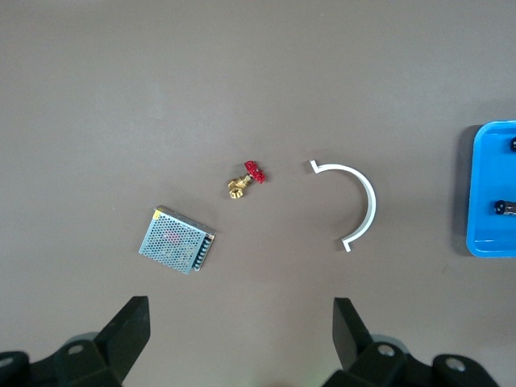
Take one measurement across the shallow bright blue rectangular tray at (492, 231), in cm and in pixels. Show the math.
Physical span ≈ 25.9 cm
Edge pixels: (491, 122), (491, 257)
Span in pixels = 257 - 122 = 135 px
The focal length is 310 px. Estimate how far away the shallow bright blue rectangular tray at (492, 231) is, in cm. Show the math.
Depth = focal length * physical span / span in pixels = 310 * 25.9 / 135 = 59.5 cm
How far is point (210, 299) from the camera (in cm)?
67.7
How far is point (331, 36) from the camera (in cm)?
58.6
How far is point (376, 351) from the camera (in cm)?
10.4
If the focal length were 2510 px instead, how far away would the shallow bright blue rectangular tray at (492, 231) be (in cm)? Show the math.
Depth = focal length * physical span / span in pixels = 2510 * 25.9 / 135 = 481.5 cm
